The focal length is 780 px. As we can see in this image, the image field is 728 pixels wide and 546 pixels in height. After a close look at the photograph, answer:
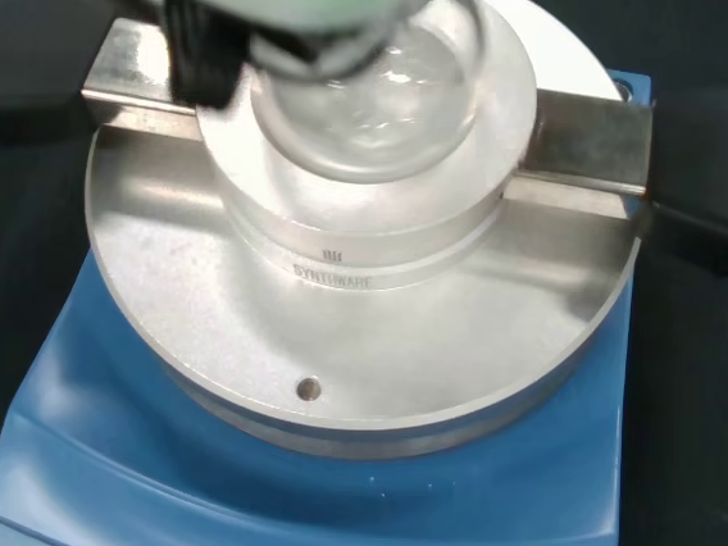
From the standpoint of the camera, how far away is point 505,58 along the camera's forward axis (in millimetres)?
189

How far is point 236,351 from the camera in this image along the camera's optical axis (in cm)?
18.5

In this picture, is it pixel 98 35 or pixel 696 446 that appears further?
pixel 696 446

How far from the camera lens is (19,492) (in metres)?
0.201

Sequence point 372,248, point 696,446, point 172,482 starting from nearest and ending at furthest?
1. point 372,248
2. point 172,482
3. point 696,446

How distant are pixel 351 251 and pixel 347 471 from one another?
0.063 metres

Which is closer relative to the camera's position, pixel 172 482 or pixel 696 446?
pixel 172 482

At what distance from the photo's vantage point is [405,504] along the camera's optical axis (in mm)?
200

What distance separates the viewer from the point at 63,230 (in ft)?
0.965

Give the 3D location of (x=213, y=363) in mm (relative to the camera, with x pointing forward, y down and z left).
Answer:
(183, 21, 35)

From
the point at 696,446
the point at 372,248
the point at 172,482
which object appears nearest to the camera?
the point at 372,248

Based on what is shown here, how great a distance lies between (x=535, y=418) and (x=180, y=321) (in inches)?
3.81

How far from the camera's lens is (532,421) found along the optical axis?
210 mm

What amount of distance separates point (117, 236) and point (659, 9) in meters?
0.264

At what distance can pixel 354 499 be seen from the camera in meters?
0.201

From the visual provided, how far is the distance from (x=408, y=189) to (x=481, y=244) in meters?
0.030

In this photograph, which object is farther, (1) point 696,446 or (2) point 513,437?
(1) point 696,446

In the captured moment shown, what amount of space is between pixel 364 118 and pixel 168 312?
0.216ft

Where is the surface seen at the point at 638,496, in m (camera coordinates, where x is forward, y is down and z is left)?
(0.257, 0.073, -0.090)

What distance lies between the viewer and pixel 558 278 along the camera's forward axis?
0.194 metres

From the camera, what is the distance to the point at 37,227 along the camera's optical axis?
294 millimetres

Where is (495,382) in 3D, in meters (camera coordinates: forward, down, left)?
(0.184, 0.026, -0.031)

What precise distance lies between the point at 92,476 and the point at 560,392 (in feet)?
0.410
